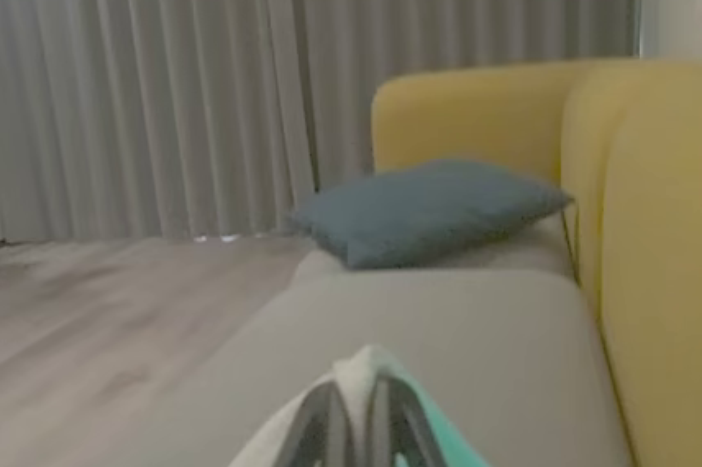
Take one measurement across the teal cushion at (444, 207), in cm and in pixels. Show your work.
True span: about 46.8 cm
Endpoints: (315, 240), (542, 183)
Apparent span = sqrt((542 - 315)^2 + (240 - 183)^2) = 234 px
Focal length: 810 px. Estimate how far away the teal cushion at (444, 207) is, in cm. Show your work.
Distance from the camera = focal length * true span / apparent span = 810 * 46.8 / 234 = 162.0 cm
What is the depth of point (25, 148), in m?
3.941
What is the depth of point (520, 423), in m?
0.826
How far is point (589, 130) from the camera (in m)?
1.578
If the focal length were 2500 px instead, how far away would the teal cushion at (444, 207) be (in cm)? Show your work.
Distance from the camera = focal length * true span / apparent span = 2500 * 46.8 / 234 = 500.0 cm
